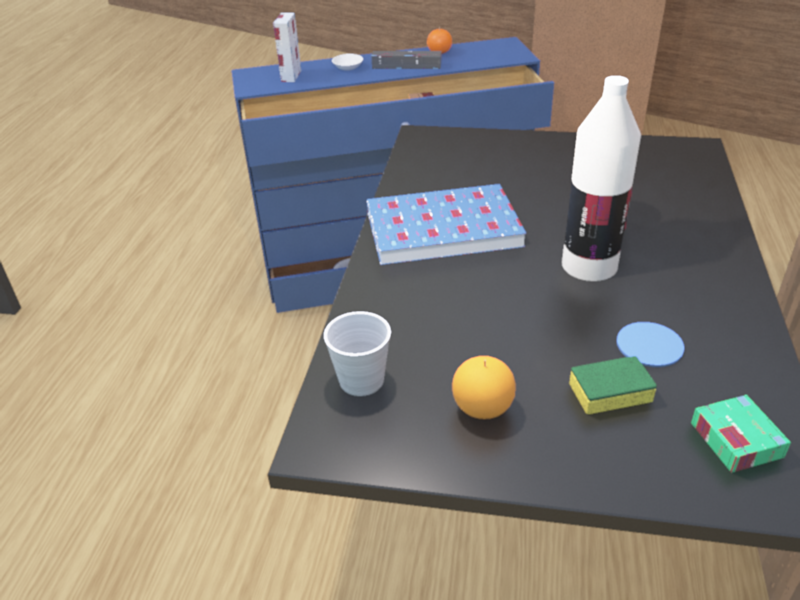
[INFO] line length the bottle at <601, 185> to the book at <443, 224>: 0.30m
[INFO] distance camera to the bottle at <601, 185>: 1.09m
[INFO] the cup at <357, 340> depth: 1.04m
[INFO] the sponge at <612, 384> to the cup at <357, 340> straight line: 0.34m
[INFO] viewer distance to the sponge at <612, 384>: 0.97m
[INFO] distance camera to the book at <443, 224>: 1.29m
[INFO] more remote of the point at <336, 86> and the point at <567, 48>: the point at <567, 48>
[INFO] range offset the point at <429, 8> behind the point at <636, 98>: 0.99m
